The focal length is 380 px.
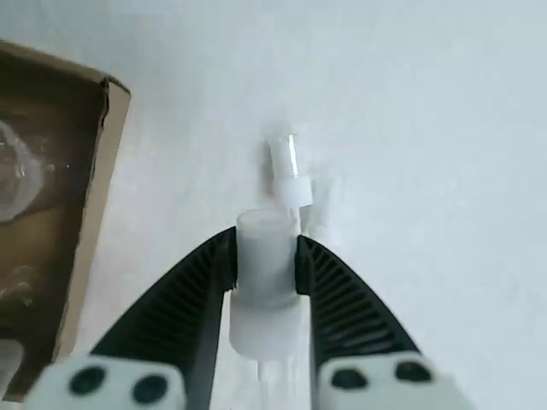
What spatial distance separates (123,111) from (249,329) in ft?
0.461

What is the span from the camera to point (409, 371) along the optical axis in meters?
0.077

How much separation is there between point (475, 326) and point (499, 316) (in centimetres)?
2.0

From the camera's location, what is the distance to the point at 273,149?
0.776 feet

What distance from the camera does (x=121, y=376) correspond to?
0.240 feet

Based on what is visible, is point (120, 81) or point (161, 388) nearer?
point (161, 388)

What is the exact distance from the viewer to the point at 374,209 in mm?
255

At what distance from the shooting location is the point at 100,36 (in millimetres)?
215

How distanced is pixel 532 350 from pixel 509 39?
0.224 meters

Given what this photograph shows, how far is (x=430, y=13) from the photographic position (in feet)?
0.810

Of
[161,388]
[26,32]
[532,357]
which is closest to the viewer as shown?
[161,388]

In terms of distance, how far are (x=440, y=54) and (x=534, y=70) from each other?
0.071m

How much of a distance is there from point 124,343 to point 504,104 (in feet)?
0.904

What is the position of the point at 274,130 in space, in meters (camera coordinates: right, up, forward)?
(-0.004, 0.047, 0.238)

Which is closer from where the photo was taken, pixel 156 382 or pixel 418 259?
pixel 156 382

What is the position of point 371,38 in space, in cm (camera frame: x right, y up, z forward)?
(5.7, 10.5, 24.3)

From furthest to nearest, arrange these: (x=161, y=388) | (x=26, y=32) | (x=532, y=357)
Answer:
(x=532, y=357) > (x=26, y=32) > (x=161, y=388)

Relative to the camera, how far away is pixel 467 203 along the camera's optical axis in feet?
0.874

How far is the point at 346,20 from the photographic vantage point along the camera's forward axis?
0.784ft

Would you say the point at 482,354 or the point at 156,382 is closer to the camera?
the point at 156,382

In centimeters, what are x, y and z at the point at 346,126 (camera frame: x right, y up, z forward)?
(4.2, 5.0, 24.6)

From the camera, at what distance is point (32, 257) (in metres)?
0.216

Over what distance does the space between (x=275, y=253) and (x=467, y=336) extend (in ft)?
0.692
